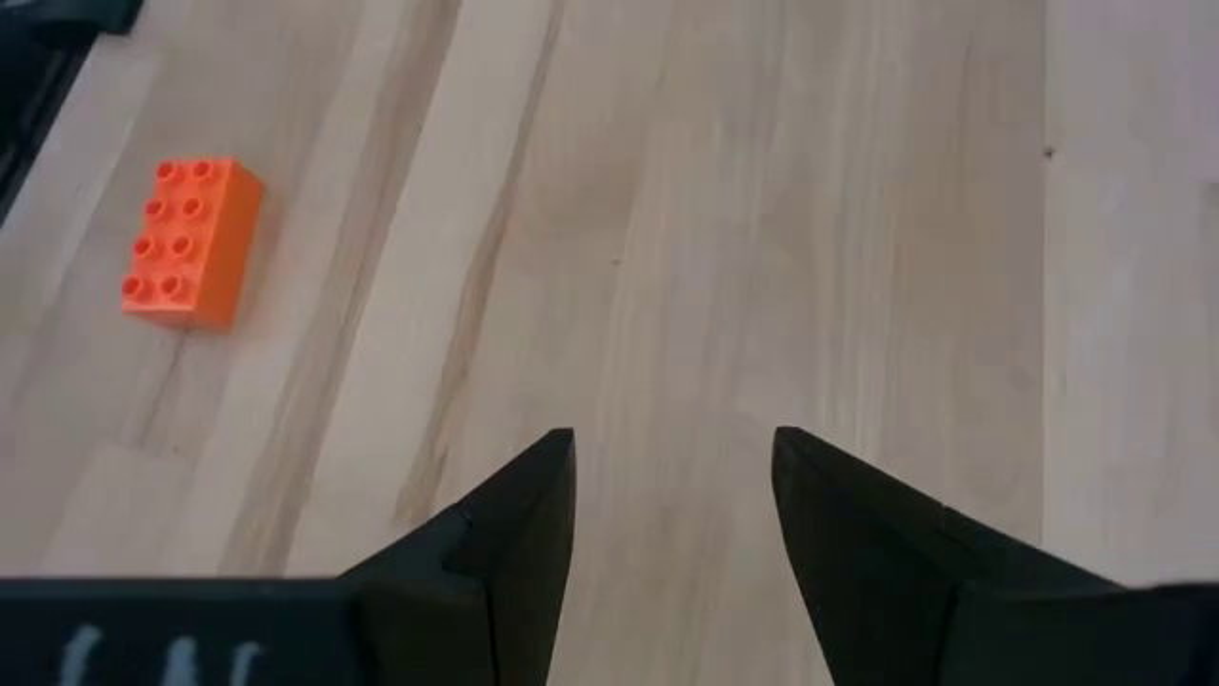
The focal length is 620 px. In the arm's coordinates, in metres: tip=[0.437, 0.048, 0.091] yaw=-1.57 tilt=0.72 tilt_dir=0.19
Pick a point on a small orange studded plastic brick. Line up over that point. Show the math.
Small orange studded plastic brick: at (200, 210)
Spot straight below the gripper: (692, 503)
Error right in the image ≈ -0.174 m
Error up in the image ≈ 0.102 m
Image right, in the arm's axes = (cos(yaw), sin(yaw)) = (cos(-1.57), sin(-1.57)) = (0.001, -1.000)
Image up, in the arm's axes = (-sin(yaw), cos(yaw)) = (1.000, 0.001)
Move = error right × image right + error up × image up = -0.174 × (0.001, -1.000) + 0.102 × (1.000, 0.001) = (0.102, 0.174) m
Goal = tip + move = (0.437, 0.048) + (0.102, 0.174) = (0.539, 0.222) m
Distance to move = √(0.102² + 0.174²) = 0.202 m
Lined up already (within 0.02 m)? 0.202 ≥ 0.02, so no
